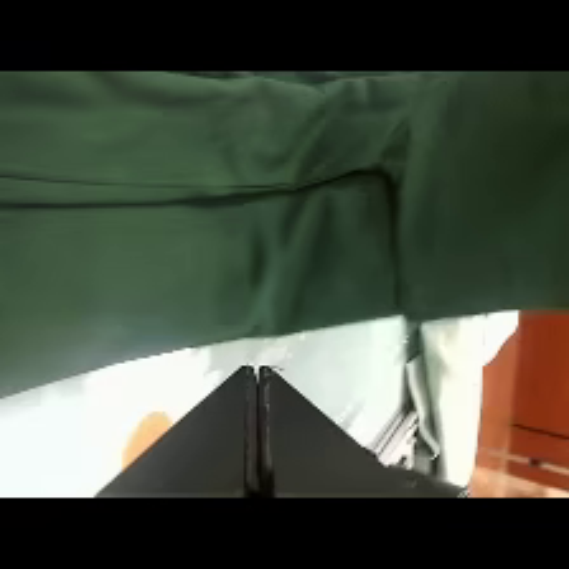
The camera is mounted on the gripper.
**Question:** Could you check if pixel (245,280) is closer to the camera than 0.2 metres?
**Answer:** Nope.

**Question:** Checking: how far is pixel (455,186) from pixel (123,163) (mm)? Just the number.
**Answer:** 176

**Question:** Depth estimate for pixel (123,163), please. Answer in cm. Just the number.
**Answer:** 25.9

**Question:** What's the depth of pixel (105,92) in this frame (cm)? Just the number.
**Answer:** 24.6

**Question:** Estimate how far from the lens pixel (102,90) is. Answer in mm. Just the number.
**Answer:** 244

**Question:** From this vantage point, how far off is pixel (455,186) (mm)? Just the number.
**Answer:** 328

